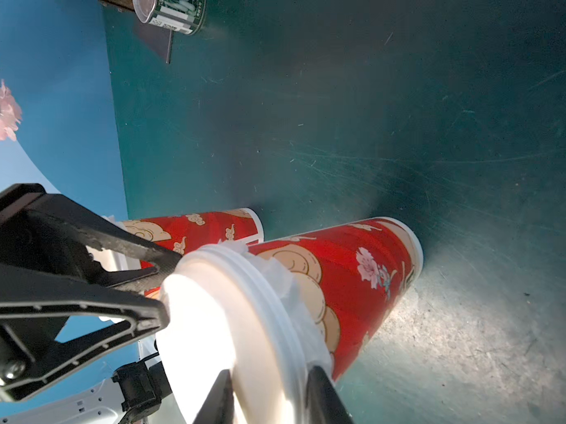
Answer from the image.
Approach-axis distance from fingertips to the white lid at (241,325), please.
about 0.8 centimeters
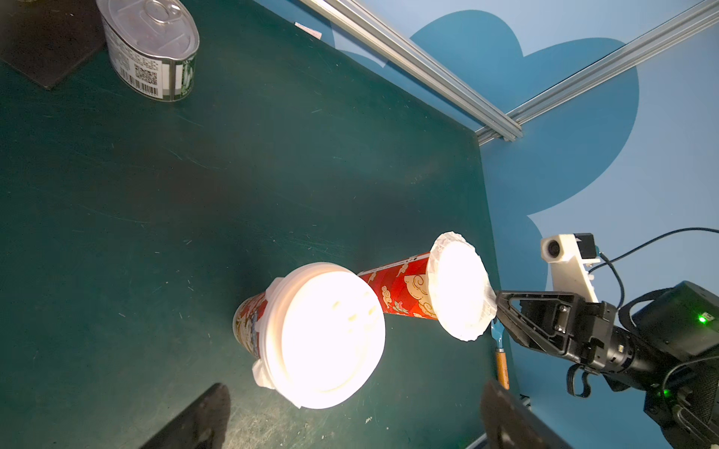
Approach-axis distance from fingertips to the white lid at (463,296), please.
about 15.3 centimeters
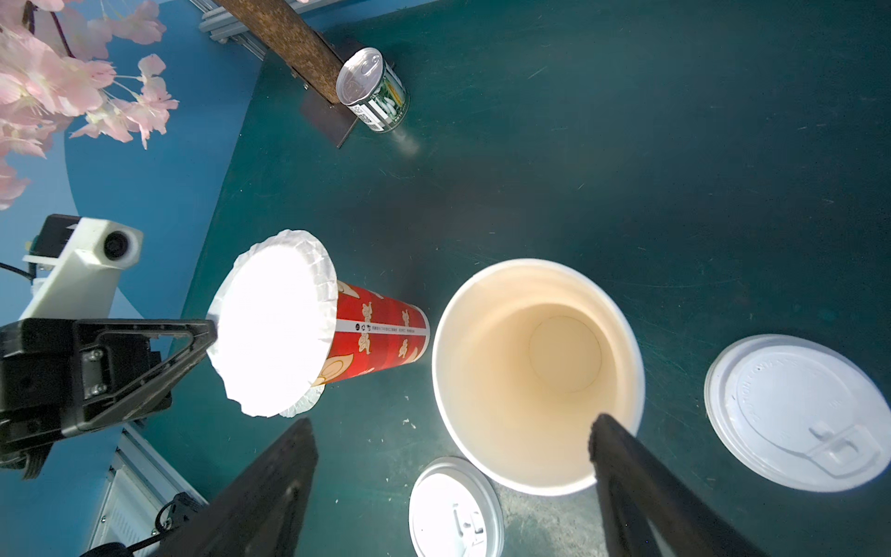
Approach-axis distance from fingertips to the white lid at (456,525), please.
about 8.8 centimeters
